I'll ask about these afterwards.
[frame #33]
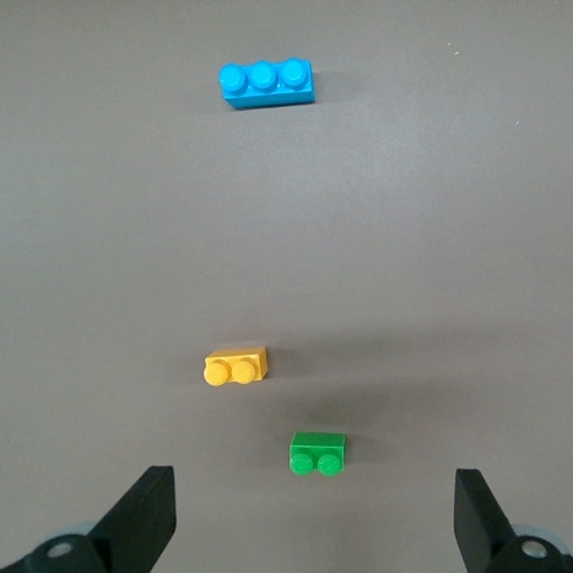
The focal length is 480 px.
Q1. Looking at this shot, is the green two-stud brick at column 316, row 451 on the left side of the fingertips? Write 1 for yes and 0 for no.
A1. 1

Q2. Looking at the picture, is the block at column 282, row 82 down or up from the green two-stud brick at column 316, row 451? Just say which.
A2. up

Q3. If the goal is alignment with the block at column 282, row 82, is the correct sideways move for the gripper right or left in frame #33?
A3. left

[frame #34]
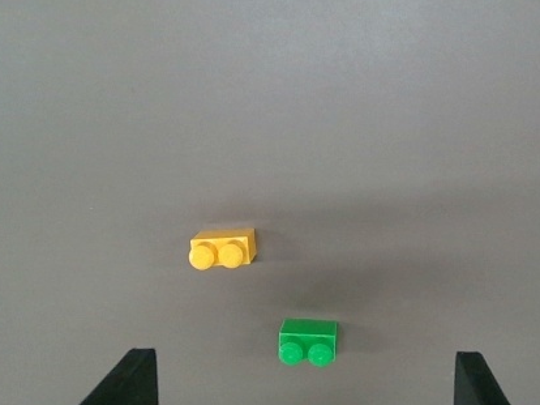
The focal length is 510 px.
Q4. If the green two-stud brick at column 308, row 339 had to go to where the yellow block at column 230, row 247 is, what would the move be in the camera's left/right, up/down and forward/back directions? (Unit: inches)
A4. left: 3.2 inches, up: 4.1 inches and back: 1.0 inches

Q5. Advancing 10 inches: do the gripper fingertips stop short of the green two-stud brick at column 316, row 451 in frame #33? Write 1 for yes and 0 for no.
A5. 1

